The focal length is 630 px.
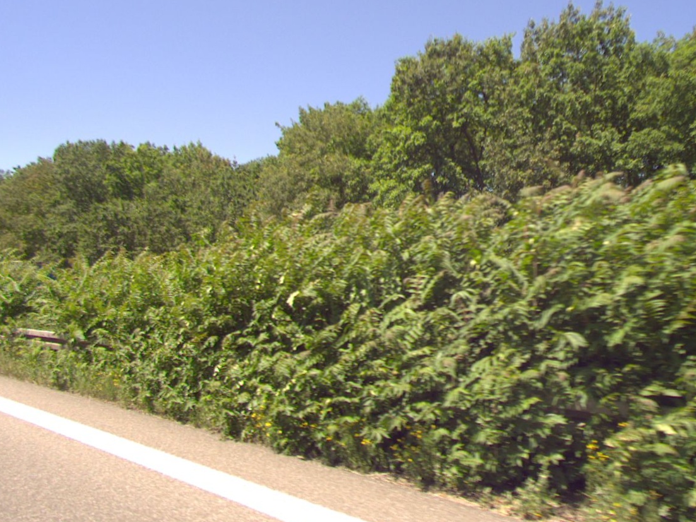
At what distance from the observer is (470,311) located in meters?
5.16

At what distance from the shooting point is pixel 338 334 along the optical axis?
19.7 feet

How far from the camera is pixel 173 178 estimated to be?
7738cm

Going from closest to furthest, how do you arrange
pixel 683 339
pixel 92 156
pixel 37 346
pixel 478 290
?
pixel 683 339, pixel 478 290, pixel 37 346, pixel 92 156

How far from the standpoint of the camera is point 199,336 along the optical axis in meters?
7.75

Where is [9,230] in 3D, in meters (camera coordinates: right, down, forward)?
(-41.81, -3.65, 85.94)

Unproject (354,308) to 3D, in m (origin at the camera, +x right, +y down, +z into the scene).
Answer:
(0.08, 0.45, 6.13)

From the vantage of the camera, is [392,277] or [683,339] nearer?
[683,339]

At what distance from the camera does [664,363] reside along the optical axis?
3700mm

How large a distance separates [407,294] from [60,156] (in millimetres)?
87081

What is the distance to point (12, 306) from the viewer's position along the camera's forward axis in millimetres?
13216

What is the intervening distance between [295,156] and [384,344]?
51.9 metres

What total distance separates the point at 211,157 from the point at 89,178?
1446cm

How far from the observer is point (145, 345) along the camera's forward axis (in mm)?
8766

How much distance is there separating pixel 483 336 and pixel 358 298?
1.36m

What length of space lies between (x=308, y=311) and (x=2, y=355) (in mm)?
8763

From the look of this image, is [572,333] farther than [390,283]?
No

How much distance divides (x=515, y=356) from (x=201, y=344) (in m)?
4.19

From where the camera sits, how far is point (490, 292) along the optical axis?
5.69m

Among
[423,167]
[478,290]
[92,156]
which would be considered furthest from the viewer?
[92,156]

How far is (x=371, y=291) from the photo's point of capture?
19.9ft

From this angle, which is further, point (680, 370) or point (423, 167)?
point (423, 167)

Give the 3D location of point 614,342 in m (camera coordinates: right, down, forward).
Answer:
(1.71, 0.51, 3.85)
